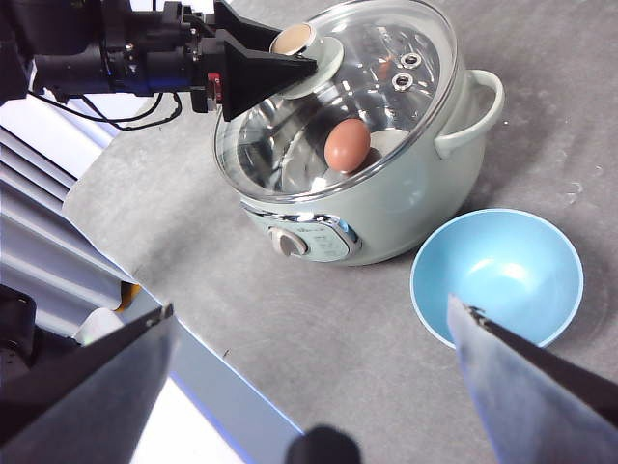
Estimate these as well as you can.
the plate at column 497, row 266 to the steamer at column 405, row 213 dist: 9.1 cm
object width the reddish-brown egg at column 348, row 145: 4.4 cm
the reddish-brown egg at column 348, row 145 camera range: 42.1 cm
